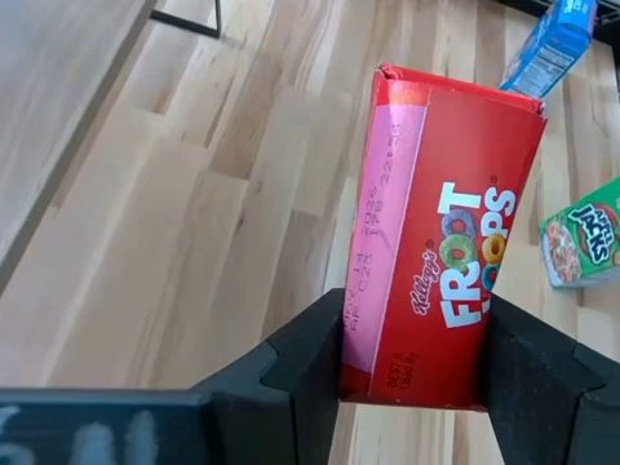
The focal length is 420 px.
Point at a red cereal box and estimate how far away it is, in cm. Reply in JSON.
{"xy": [454, 133], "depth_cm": 8.2}
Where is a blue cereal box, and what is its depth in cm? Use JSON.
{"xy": [557, 44], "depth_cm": 42.5}
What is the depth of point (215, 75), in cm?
42.0
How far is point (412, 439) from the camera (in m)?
0.346
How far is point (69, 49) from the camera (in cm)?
22.8
